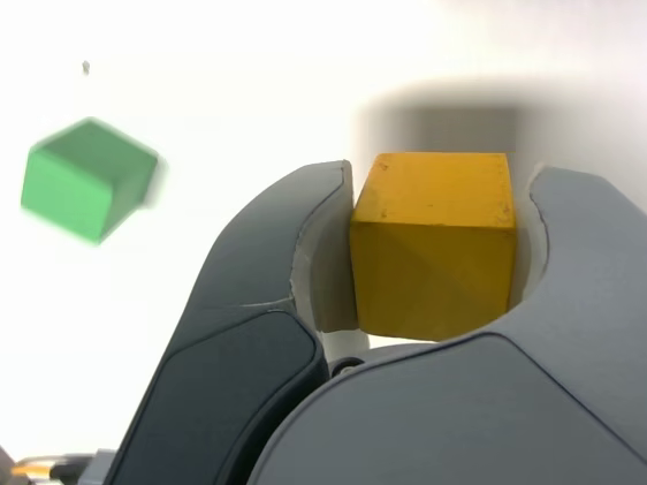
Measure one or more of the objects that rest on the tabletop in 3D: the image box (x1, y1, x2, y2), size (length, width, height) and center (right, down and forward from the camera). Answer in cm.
1. green cube: [21, 119, 158, 243]; [4.3, 3.6, 4.0]; [-11.3, -3.3, 23.3] cm

